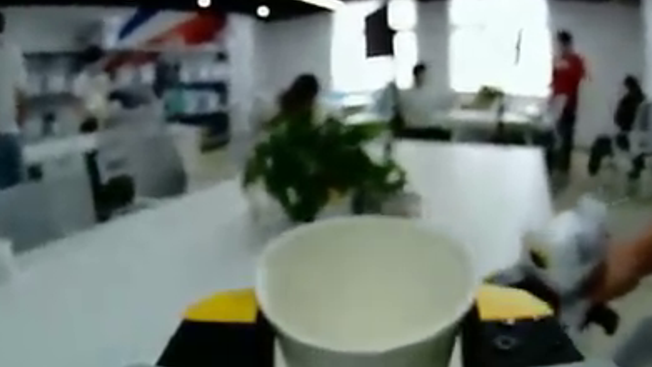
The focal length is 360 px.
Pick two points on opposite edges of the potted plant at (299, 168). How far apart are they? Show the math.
Real span: about 38.2 cm
Opposite edges: (245, 168), (402, 168)
Span in the image = 402 - 245 = 157 px
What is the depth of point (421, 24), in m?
5.43
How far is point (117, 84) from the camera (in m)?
4.17
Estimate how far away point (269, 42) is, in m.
6.27
